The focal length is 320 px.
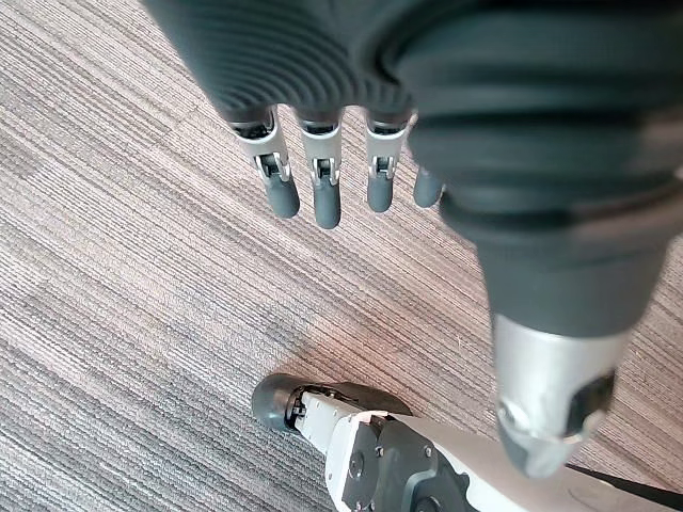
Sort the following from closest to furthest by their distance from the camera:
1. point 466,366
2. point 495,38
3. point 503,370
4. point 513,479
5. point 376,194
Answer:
point 495,38, point 503,370, point 513,479, point 376,194, point 466,366

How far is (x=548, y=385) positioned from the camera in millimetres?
63

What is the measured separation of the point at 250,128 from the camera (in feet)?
0.352

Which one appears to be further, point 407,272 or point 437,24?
point 407,272

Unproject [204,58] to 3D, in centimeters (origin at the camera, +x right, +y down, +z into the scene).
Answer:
(-3.0, -4.3, 6.7)

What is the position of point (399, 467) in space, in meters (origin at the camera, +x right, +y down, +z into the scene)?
(0.025, 0.103, 0.164)

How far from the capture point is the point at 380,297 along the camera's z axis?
44.1 cm

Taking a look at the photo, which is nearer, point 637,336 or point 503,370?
point 503,370

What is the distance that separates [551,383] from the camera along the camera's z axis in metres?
0.063

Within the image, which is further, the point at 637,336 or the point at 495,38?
the point at 637,336

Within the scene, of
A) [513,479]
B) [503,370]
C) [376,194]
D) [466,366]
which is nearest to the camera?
[503,370]

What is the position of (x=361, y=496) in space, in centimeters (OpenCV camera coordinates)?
(0.6, 13.2, 18.4)

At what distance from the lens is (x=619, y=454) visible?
45.7 centimetres

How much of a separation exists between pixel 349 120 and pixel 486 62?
488 millimetres

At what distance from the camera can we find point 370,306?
0.436 m

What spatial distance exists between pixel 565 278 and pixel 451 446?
0.128 m

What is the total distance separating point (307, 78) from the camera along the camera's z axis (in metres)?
0.071

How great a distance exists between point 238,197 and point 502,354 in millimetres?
429

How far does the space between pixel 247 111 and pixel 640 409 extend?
0.665 m

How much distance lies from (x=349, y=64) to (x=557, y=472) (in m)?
0.181

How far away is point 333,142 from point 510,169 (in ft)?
0.324

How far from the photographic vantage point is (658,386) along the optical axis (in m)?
0.501

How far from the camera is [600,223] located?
4.6cm
